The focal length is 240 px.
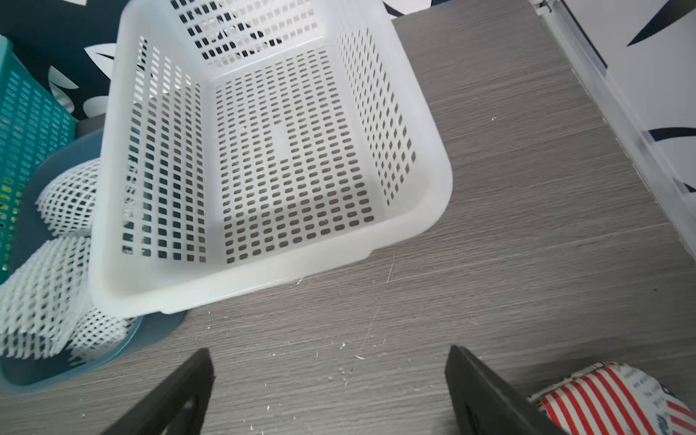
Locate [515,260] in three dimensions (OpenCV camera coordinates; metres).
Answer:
(0.162, 0.034, 0.218)

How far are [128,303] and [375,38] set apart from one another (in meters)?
0.265

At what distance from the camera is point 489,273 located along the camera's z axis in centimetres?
21.9

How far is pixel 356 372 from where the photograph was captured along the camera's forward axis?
8.59 inches

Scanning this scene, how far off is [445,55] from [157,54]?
1.151ft

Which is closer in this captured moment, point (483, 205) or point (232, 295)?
point (232, 295)

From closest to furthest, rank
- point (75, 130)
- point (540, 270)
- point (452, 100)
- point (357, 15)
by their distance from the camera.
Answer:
1. point (540, 270)
2. point (357, 15)
3. point (452, 100)
4. point (75, 130)

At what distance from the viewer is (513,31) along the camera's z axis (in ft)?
0.960

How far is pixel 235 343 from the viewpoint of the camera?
0.821 ft

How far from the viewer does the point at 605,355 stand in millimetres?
186

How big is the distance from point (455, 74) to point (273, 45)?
24.6cm

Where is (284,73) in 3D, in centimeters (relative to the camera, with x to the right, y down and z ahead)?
(-7.2, -19.0, 34.1)

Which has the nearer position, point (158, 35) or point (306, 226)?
point (306, 226)

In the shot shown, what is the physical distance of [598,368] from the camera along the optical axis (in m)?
0.178

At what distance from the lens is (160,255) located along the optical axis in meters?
0.223

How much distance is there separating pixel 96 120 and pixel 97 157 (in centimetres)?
15.9

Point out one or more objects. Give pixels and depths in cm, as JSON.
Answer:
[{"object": "empty white basket", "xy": [264, 278], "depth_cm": 15.2}, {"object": "striped can", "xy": [617, 399], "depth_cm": 16.2}]

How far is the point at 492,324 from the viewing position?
207 mm
